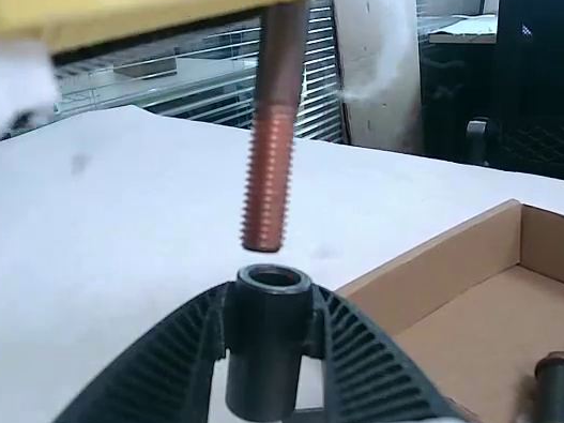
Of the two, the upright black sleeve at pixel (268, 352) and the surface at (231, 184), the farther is the surface at (231, 184).
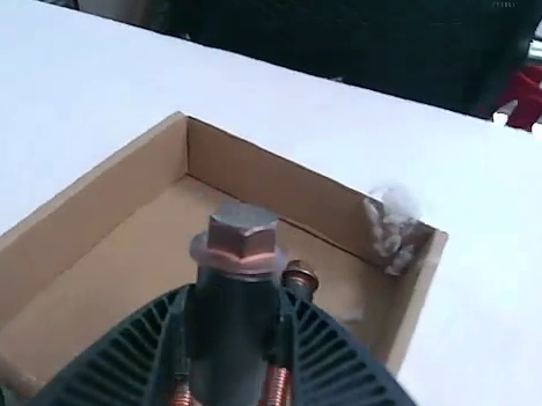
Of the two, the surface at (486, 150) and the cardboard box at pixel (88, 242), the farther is the surface at (486, 150).
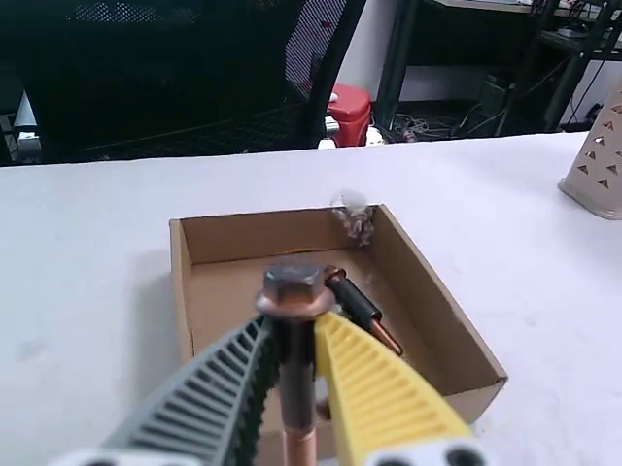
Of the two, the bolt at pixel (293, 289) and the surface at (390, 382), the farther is the bolt at pixel (293, 289).
